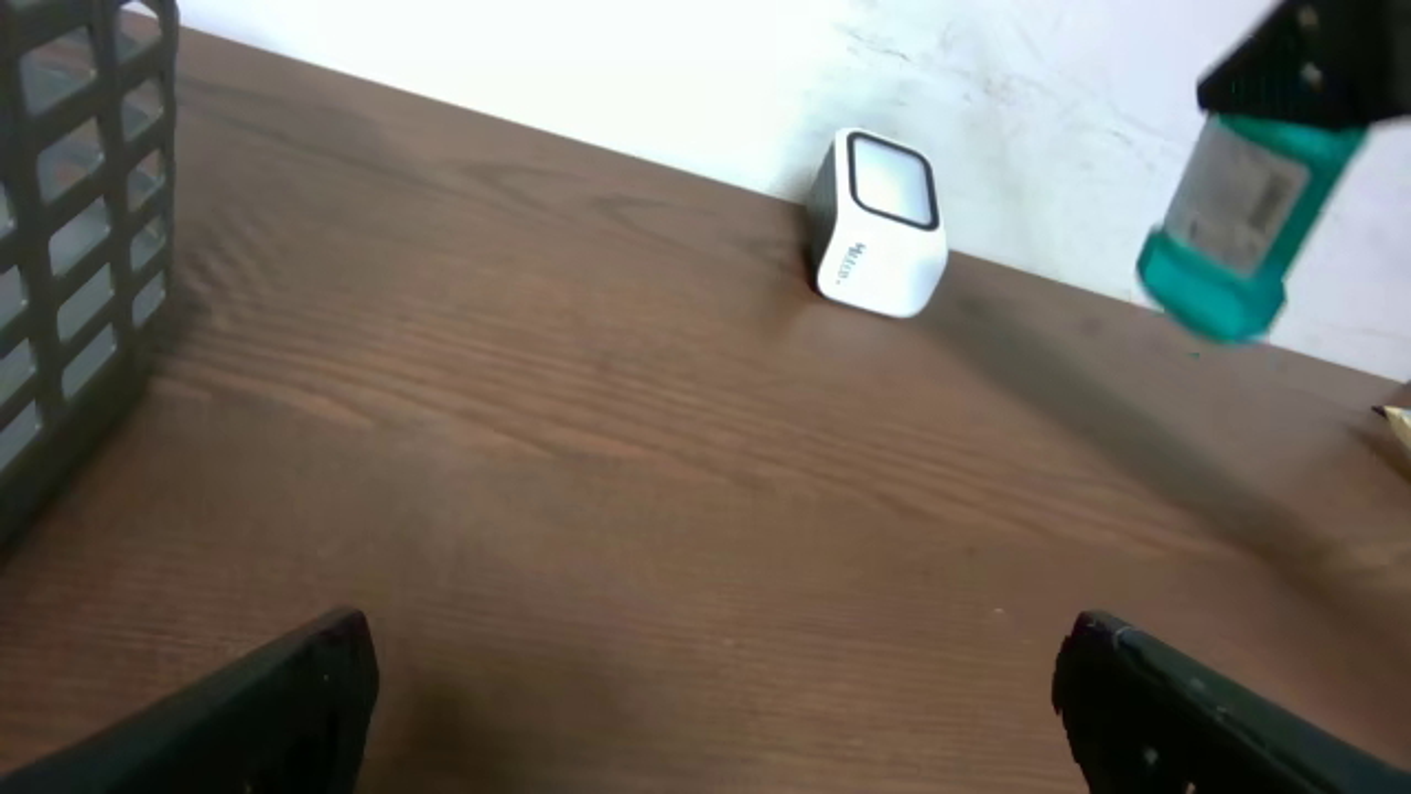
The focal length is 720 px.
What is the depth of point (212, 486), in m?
0.26
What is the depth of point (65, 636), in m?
0.21
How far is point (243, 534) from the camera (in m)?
0.25
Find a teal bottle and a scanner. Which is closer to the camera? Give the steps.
Teal bottle: at (1240, 210), depth ≈ 32.6 cm
Scanner: at (878, 221), depth ≈ 48.2 cm
Depths: 32.6 < 48.2
Closer: teal bottle
